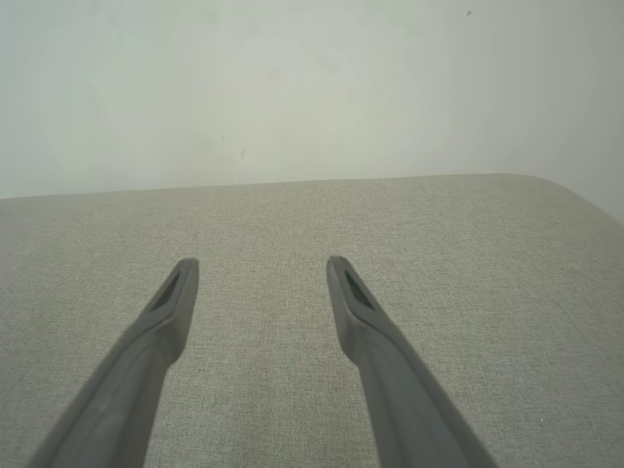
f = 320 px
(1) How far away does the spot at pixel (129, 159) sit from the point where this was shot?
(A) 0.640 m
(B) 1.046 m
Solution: (A) 0.640 m
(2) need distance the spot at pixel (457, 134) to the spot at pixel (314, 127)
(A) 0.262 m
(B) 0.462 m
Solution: (A) 0.262 m
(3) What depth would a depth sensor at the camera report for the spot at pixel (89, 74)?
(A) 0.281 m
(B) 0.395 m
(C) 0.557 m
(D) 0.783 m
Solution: (C) 0.557 m
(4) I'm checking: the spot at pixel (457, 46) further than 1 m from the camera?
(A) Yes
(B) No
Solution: (B) No
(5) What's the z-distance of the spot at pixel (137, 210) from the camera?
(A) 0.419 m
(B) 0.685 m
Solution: (A) 0.419 m
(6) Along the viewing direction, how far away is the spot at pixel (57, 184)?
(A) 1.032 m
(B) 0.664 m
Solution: (B) 0.664 m
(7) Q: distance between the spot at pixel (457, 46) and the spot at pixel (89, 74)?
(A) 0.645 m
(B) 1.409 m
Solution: (A) 0.645 m
